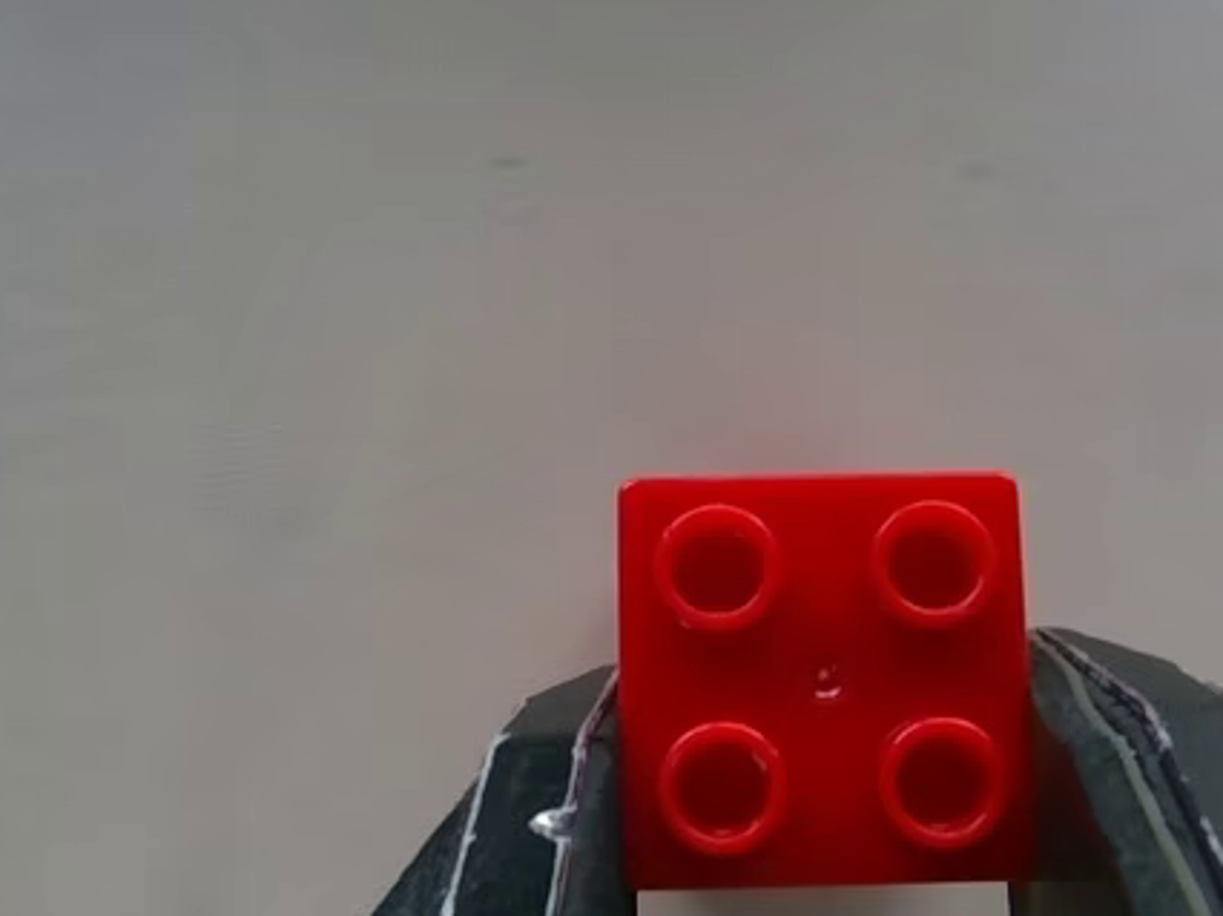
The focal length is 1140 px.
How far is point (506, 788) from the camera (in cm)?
7.4
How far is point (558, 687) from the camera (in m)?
0.090
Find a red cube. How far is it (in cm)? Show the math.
Position in the image: (828, 716)
Edge pixels: (618, 684), (1025, 674)
Size in the image = sqrt((1025 - 618)**2 + (684 - 674)**2) = 407 px
Actual size ~ 3.0 cm
Distance = focal length * actual size / size in the image = 1140 * 3.0 / 407 = 8.4 cm
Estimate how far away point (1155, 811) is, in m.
0.067
